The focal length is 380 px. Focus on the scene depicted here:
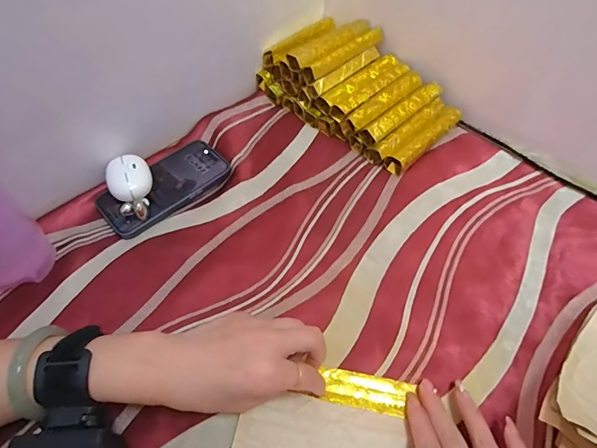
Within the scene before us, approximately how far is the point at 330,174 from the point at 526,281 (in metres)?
0.226

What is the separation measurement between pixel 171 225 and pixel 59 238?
0.117 meters

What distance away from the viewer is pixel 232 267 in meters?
0.375

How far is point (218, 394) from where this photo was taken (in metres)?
0.258

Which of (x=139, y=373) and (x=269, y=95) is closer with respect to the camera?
(x=139, y=373)

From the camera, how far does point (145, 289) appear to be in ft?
1.169

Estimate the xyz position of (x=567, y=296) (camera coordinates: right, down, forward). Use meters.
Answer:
(0.252, 0.068, 0.379)

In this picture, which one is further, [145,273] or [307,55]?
[307,55]

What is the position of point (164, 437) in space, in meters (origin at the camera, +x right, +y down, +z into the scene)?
(-0.103, 0.163, 0.286)

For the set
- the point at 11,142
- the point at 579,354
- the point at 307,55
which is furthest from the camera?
the point at 307,55

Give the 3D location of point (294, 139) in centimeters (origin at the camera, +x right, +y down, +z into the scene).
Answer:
(-0.6, -10.8, 49.1)

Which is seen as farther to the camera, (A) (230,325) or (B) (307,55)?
(B) (307,55)

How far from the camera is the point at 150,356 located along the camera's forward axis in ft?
0.871

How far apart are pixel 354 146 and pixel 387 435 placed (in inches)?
12.43

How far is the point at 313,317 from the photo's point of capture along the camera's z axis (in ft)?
1.151

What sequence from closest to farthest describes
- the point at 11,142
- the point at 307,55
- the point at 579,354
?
the point at 579,354, the point at 11,142, the point at 307,55

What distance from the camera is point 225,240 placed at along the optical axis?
1.298 feet

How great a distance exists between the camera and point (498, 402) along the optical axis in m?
0.315

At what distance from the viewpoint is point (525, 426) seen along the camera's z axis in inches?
11.88

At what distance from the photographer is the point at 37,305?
33.8cm

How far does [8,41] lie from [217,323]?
28.5cm

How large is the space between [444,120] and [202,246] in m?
0.334

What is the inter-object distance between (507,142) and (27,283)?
0.556 meters
